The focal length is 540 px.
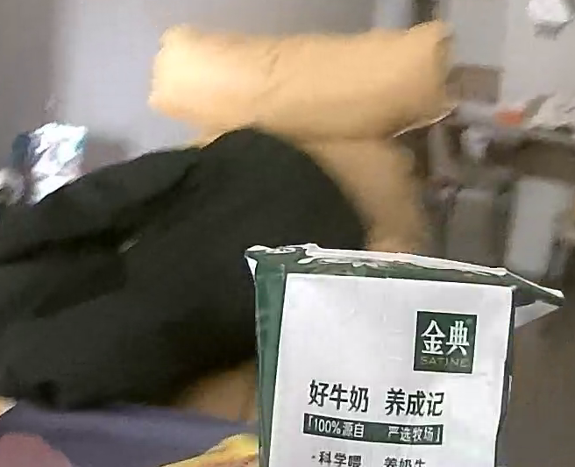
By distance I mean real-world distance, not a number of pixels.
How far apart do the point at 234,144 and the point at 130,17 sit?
186.7 cm

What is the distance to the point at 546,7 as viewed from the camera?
3625mm

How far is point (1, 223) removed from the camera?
748 millimetres

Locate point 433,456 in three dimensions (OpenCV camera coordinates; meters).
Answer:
(0.028, 0.044, 0.097)

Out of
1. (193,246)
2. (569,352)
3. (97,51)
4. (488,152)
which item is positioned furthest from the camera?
(488,152)

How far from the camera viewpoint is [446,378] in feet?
0.34

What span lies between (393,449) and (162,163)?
83.2 cm

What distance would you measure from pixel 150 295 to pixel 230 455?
0.25 metres

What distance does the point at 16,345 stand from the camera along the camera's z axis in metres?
0.58

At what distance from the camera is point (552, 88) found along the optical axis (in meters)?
3.71

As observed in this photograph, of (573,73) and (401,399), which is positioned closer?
(401,399)

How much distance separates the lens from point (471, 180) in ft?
10.39

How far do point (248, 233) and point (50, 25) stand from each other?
1887 millimetres

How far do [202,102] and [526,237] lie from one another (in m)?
2.09

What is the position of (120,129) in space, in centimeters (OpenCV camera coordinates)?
(-79.6, -51.8, 247.8)

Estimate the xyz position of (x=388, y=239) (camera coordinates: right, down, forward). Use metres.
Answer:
(0.161, 0.009, 0.859)

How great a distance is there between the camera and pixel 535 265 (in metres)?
2.57

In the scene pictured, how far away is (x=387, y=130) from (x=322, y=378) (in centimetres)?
101.1

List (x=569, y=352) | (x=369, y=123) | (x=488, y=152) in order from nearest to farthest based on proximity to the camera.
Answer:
(x=369, y=123) < (x=569, y=352) < (x=488, y=152)

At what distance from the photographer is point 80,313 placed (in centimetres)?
61.4

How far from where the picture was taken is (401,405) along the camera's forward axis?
0.339 ft

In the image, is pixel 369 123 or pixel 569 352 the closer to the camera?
pixel 369 123

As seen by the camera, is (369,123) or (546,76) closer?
(369,123)
